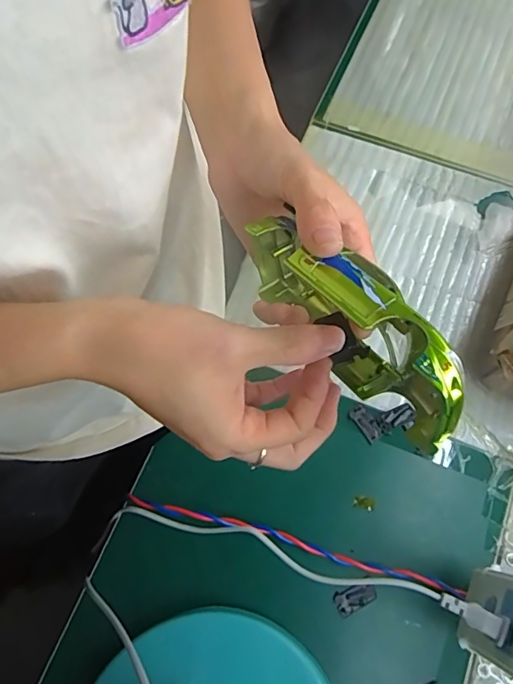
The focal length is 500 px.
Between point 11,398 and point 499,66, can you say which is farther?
point 499,66

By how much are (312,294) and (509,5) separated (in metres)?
0.58

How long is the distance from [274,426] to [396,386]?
5.9 cm

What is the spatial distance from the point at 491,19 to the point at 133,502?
67.1cm

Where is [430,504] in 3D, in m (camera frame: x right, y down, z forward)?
(0.147, 0.137, 0.411)

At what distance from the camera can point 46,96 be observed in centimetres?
17.9

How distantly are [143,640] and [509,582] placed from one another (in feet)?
0.84

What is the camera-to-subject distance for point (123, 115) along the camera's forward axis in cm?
21.3

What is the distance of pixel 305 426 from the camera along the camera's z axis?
0.740ft

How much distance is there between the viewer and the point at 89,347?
20.4 centimetres

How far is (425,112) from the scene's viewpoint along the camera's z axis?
21.79 inches

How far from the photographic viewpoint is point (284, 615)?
39.3cm

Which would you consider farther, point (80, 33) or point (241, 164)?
point (241, 164)

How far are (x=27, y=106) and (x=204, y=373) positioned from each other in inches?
4.50

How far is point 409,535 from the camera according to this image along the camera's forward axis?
1.316 feet

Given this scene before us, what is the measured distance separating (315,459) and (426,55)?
0.48 metres

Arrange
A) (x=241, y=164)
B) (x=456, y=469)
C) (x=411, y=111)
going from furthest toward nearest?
1. (x=411, y=111)
2. (x=456, y=469)
3. (x=241, y=164)

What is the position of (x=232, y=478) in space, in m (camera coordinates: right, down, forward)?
(-0.020, 0.118, 0.427)

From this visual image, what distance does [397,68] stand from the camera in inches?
22.50

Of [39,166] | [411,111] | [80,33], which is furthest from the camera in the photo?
[411,111]

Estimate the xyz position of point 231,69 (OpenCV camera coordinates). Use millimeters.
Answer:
(-14, -151, 278)

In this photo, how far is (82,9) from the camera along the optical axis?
0.17 metres

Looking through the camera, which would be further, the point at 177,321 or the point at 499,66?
the point at 499,66
